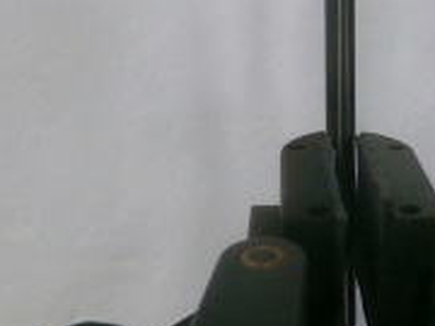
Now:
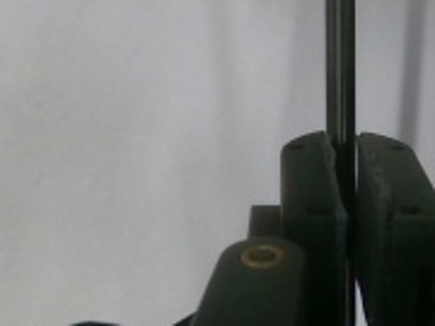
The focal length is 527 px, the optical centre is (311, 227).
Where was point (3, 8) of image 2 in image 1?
out of view
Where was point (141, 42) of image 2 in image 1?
out of view
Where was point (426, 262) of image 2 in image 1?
on the gripper
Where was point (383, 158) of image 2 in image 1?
on the gripper
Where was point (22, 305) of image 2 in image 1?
out of view
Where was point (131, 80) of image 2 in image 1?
out of view
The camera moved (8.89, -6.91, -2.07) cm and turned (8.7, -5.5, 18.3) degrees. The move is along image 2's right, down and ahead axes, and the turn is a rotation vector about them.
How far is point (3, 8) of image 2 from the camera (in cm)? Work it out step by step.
Match in image 1: out of view, so can't triangulate
Estimated depth: about 19.1 cm
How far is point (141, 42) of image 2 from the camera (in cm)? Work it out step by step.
Match in image 1: out of view, so can't triangulate
Estimated depth: about 18.6 cm
